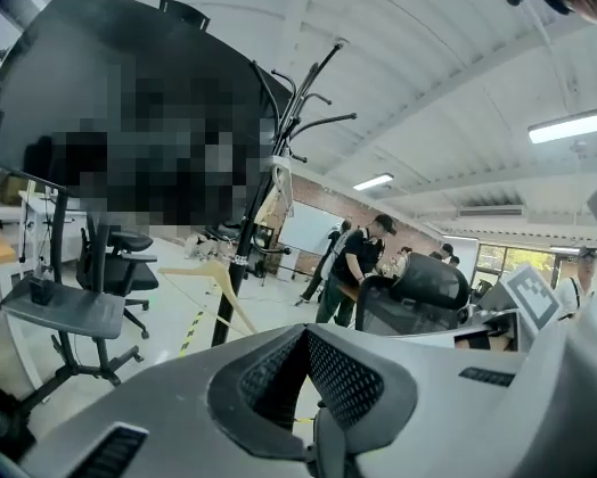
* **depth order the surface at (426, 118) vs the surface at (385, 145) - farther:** The surface at (385, 145)
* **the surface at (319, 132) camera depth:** 9.0 feet
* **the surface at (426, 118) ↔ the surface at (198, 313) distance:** 11.6 feet
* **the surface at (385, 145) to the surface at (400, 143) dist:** 0.8 feet
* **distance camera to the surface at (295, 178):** 13.6 feet
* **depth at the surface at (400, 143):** 7.5 feet
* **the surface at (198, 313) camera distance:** 5.2 feet
